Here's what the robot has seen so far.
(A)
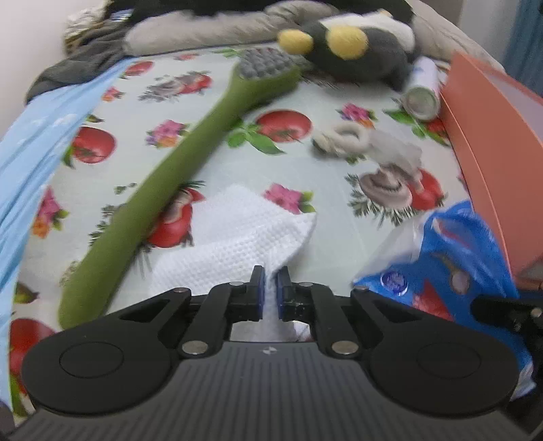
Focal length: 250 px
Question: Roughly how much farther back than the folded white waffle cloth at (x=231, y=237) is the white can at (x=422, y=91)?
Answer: 104 millimeters

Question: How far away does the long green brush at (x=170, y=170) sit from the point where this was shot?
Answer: 220 millimeters

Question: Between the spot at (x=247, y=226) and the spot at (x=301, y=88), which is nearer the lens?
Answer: the spot at (x=247, y=226)

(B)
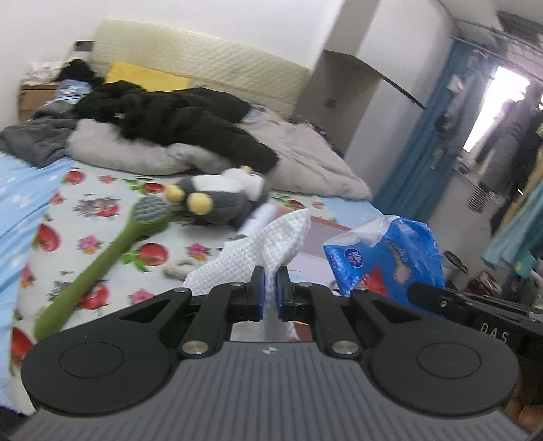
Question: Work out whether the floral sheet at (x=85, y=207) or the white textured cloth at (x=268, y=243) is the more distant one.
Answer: the floral sheet

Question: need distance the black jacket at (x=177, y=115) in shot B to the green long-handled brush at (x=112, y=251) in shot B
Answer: 537 millimeters

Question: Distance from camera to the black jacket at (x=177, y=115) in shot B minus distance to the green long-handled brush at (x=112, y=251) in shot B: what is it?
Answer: 352 millimeters

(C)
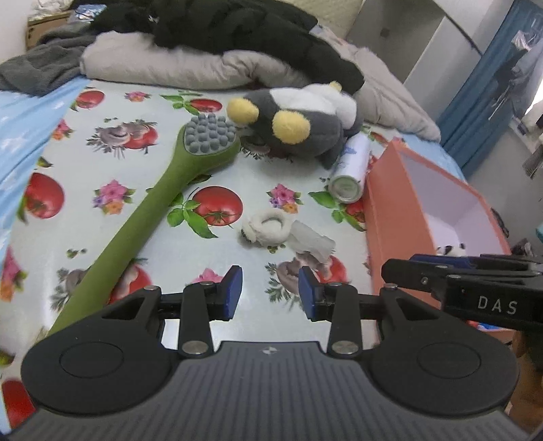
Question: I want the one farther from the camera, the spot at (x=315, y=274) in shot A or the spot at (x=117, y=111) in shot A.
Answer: the spot at (x=117, y=111) in shot A

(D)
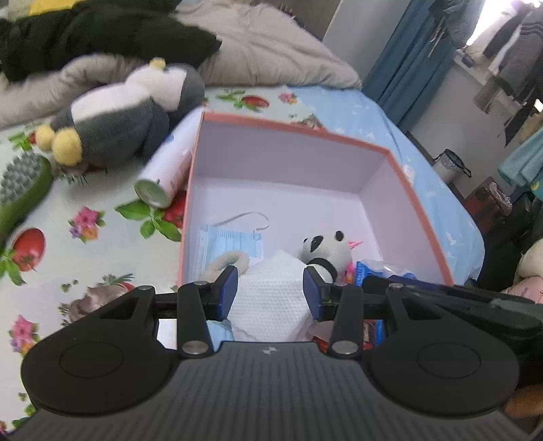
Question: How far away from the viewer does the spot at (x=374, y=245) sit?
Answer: 399 millimeters

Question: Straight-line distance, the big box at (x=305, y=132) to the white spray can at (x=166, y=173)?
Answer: 199 millimeters

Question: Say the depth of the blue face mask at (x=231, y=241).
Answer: 328 millimeters

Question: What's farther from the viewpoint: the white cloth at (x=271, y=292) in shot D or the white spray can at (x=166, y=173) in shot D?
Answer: the white spray can

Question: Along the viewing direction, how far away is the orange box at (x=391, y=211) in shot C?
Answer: 351 millimeters

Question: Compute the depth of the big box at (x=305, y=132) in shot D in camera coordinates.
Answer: 346 millimeters

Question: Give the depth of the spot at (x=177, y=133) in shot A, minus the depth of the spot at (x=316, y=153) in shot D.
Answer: -90 millimeters

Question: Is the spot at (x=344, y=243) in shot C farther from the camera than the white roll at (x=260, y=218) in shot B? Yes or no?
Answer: no

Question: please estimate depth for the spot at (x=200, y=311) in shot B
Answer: 80 millimeters

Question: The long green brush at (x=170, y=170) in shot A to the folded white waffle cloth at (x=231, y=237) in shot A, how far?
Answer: 95 millimeters

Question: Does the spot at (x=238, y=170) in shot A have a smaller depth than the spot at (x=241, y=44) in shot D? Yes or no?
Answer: yes

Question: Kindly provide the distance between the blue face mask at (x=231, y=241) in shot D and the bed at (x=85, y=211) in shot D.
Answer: 218 millimeters

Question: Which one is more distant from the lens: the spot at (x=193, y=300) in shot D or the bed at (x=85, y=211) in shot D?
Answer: the bed at (x=85, y=211) in shot D

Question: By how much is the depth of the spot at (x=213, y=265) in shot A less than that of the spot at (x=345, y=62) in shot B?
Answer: 1808 millimeters

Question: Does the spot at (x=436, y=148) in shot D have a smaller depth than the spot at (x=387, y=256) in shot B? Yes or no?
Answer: no

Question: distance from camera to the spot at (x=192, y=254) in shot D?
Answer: 295 millimeters

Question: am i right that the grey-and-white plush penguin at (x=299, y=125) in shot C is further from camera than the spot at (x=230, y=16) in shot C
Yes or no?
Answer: no

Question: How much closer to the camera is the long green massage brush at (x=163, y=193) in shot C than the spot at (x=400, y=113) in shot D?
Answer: 1648 millimeters

